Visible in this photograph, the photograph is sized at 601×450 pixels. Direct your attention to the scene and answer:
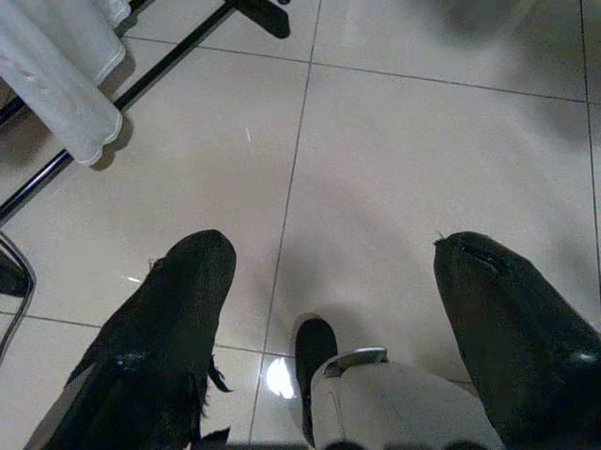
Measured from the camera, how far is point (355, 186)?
692 millimetres

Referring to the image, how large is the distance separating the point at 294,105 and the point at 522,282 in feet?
2.29

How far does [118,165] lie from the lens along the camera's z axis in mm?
684

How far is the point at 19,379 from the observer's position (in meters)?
0.61

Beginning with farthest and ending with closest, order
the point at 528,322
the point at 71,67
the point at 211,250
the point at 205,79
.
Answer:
the point at 205,79, the point at 71,67, the point at 211,250, the point at 528,322

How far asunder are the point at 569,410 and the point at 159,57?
827 millimetres

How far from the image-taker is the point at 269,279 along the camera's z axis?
64.7 cm

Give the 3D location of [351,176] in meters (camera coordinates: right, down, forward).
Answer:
(0.087, -0.088, 0.696)

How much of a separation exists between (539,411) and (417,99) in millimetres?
775

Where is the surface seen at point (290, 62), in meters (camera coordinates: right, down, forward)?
(-0.026, -0.320, 0.747)

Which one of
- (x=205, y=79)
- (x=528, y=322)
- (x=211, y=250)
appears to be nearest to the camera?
(x=528, y=322)

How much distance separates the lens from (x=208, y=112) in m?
0.72

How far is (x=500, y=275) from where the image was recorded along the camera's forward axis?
7.4cm

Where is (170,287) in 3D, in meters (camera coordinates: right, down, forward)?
(-0.026, 0.012, 0.073)

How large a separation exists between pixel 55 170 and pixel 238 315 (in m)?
0.40

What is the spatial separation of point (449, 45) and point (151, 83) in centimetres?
62.8

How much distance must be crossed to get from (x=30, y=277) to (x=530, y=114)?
0.99 meters

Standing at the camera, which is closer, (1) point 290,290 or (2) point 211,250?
(2) point 211,250

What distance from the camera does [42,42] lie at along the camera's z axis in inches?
17.62

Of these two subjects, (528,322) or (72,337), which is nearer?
(528,322)

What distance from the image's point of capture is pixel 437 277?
10.3cm

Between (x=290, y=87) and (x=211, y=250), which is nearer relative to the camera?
(x=211, y=250)

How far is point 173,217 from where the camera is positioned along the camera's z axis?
2.184 feet
